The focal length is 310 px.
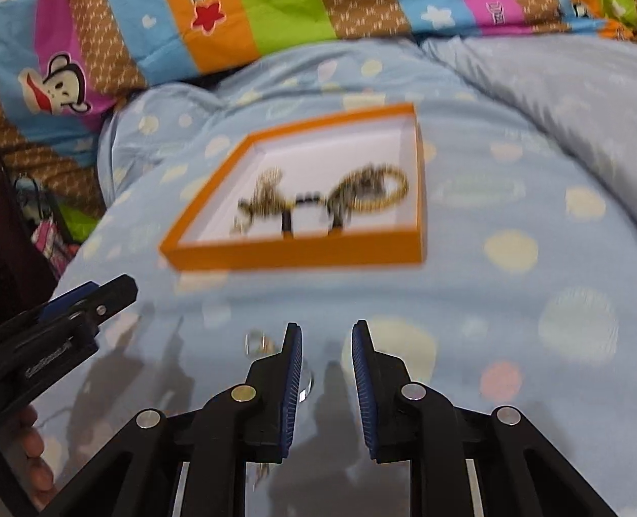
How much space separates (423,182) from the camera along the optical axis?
9.08 inches

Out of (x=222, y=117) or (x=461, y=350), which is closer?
(x=461, y=350)

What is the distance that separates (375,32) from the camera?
1.538 feet

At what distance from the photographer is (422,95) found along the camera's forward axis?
33.6 cm

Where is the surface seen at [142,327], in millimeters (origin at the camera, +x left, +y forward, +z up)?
(143, 224, -56)

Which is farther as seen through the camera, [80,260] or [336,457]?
[80,260]

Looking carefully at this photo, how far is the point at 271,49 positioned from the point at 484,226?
52.4 cm

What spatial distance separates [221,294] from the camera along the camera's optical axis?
8.54 inches

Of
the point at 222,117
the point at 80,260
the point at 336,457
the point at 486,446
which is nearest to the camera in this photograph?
the point at 486,446

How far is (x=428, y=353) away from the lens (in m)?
0.14

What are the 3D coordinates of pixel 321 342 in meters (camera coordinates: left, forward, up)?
(-0.001, 0.167, -0.046)

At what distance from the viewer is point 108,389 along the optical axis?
18.8 centimetres

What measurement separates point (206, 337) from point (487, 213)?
0.21 m

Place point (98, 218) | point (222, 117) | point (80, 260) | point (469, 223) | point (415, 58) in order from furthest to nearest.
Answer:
point (98, 218) > point (222, 117) > point (415, 58) > point (80, 260) > point (469, 223)

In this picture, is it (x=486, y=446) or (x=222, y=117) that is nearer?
(x=486, y=446)

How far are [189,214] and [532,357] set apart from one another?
28.5 cm

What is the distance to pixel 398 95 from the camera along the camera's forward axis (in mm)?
346

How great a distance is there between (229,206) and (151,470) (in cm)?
28.4

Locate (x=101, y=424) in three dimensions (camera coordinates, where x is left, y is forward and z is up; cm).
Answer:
(16.1, 16.6, -12.2)

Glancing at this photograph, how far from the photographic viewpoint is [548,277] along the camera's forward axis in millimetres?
143

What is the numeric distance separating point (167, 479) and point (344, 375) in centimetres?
10.8

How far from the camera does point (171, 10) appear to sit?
0.42 metres

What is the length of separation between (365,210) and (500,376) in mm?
152
